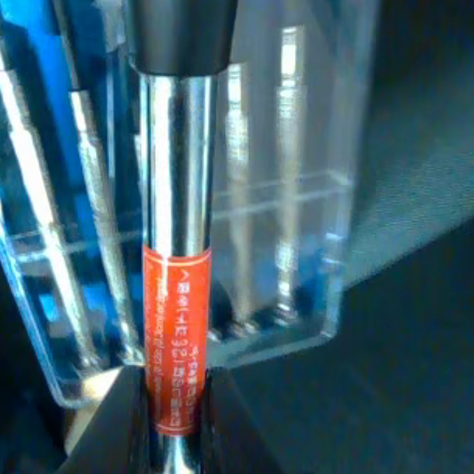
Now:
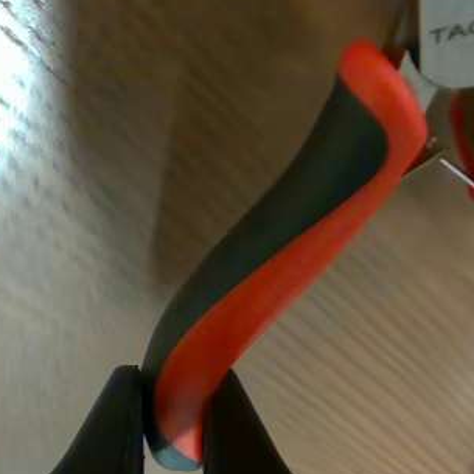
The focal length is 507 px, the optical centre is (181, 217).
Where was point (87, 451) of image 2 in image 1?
on the gripper
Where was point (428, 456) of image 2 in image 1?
out of view
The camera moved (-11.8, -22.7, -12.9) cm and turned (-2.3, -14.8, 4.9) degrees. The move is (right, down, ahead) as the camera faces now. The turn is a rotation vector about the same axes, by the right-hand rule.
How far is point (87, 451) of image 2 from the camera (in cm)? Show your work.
In image 1: it moves with the camera, so can't triangulate
Depth ≈ 6.2 cm
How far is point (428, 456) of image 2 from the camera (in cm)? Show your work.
In image 1: out of view, so can't triangulate
Depth ≈ 15.0 cm
